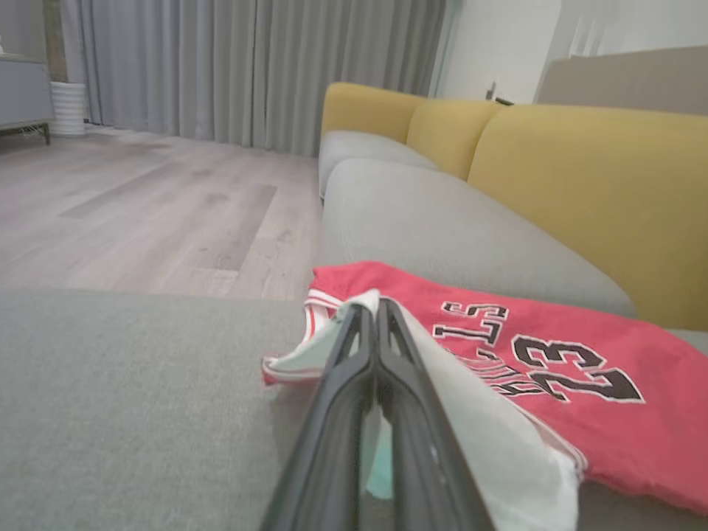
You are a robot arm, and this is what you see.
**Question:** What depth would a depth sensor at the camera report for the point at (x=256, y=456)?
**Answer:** approx. 19.5 centimetres

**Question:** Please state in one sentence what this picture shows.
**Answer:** A dark gripper is positioned at a red garment with a white inner side, which lies on a grey sofa with yellow back cushions.

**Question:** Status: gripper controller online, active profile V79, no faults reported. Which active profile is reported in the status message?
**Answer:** Profile V79.

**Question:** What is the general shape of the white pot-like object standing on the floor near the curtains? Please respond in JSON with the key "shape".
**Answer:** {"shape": "cylindrical"}

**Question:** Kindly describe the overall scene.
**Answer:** The scene is an indoor living space with a pale wood-look floor and long grey curtains in the background. A grey and yellow sofa extends along the right side, and a red item of clothing with lettering and numerals lies in the foreground. The jaws of a gripper reach in from the bottom of the view.

